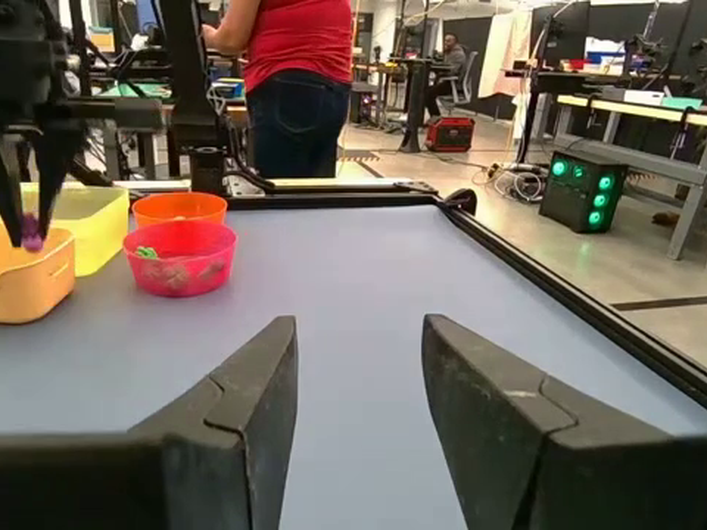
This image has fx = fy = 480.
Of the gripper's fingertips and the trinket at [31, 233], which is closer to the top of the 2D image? the trinket at [31, 233]
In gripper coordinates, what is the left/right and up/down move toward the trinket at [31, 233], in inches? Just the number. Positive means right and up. [-7.8, -1.4]
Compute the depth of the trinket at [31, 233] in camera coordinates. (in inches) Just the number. 12.6
